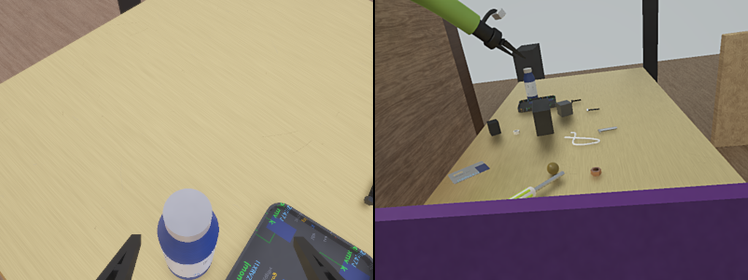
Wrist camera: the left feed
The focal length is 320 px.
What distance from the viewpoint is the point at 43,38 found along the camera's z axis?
5.491 feet

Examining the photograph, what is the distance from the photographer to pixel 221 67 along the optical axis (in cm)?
41.8

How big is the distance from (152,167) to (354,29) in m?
0.367

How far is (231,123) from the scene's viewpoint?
371 mm

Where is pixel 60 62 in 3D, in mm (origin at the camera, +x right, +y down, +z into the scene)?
(-163, -101, 425)

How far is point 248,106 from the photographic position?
383 millimetres

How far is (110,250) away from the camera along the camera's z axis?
299 mm

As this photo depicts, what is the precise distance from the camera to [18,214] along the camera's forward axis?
32.0 cm

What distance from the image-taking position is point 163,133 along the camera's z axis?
0.365 meters

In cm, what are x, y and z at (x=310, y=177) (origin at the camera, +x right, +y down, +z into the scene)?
(13.4, 4.1, 33.2)

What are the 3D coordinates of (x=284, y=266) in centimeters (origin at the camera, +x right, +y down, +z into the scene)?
(9.0, 11.5, 28.4)

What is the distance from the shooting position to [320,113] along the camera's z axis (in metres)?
0.377

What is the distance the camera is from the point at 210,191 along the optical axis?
327mm
